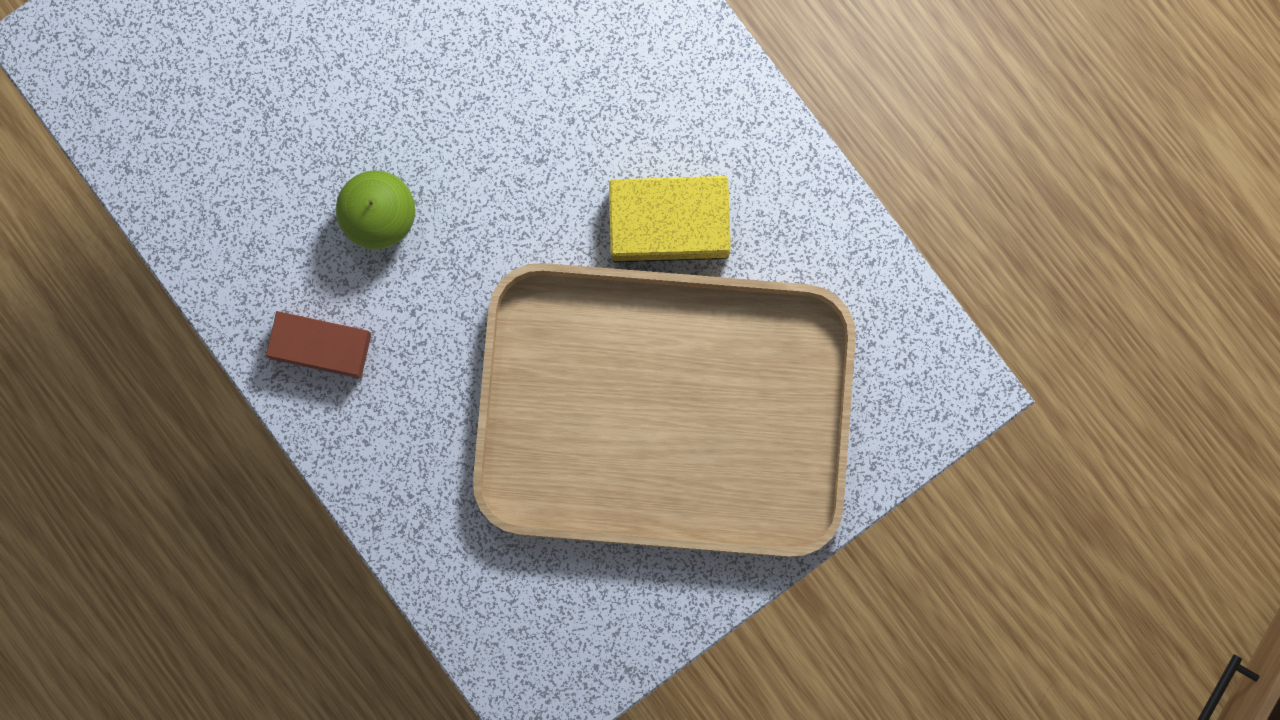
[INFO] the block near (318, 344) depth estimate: 1.97 m
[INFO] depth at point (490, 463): 1.98 m
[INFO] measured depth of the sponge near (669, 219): 1.97 m
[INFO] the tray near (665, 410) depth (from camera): 1.99 m
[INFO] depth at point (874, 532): 2.71 m
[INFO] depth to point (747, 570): 1.97 m
